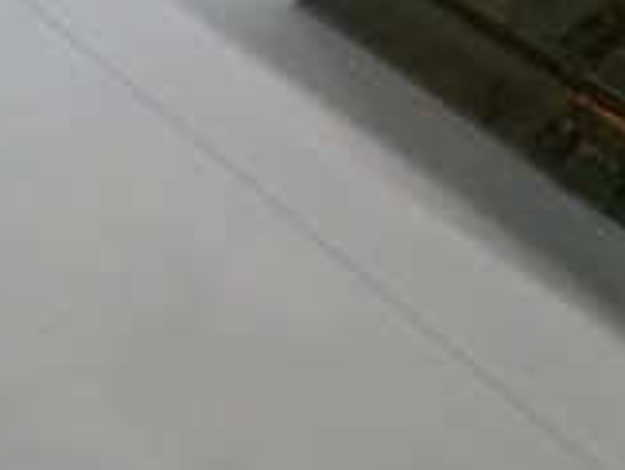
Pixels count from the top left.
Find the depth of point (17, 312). Roughly 8.6 inches from the viewpoint.
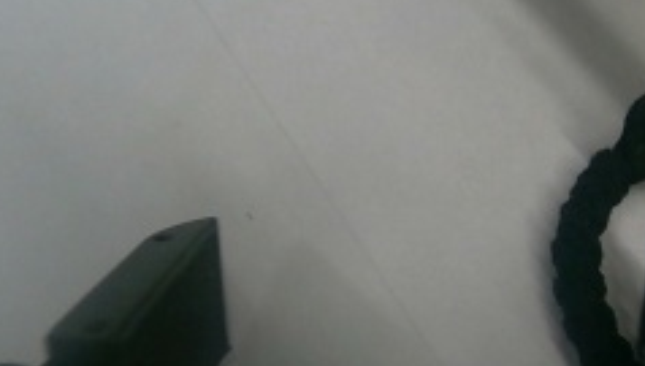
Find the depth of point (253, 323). Roughly 4.3 inches from the viewpoint.
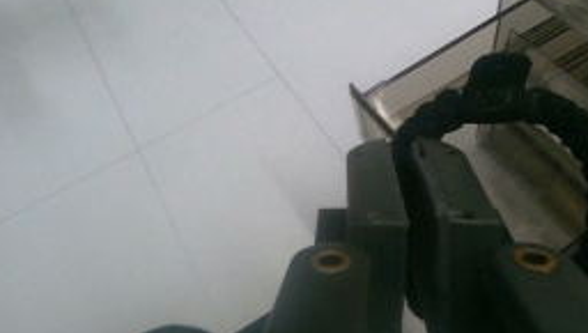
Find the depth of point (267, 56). Roughly 12.3 inches from the viewpoint.
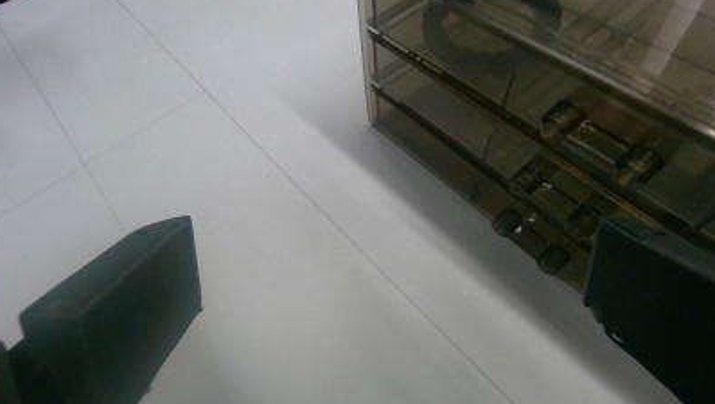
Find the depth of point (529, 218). Roughly 6.9 inches from the viewpoint.
